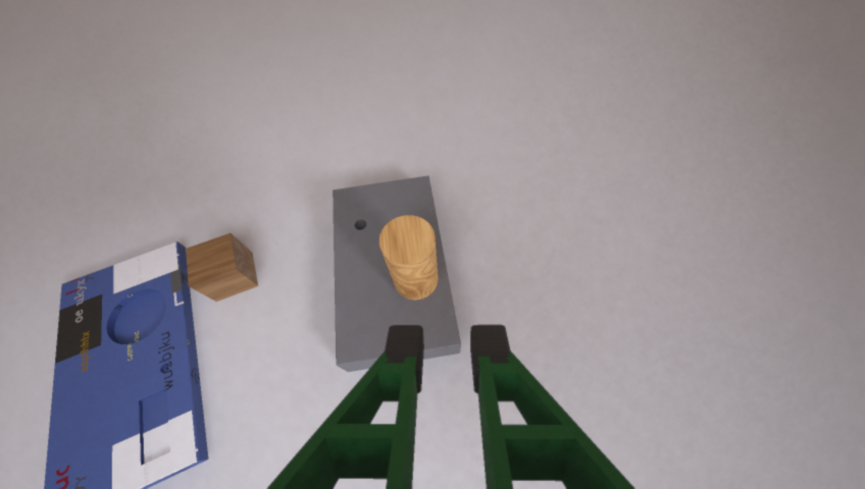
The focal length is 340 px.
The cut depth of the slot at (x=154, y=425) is 3mm.
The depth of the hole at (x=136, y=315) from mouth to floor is 7mm.
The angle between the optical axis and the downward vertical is 28°.
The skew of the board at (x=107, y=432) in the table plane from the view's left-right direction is 66°.
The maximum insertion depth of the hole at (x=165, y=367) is 3mm.
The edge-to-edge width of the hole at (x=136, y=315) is 47mm.
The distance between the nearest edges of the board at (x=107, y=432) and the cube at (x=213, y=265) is 20mm.
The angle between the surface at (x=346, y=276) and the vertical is 90°.
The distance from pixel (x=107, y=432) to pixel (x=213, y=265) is 131mm.
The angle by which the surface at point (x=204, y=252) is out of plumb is 90°.
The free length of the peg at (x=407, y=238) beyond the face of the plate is 63mm.
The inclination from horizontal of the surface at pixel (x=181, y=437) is 0°.
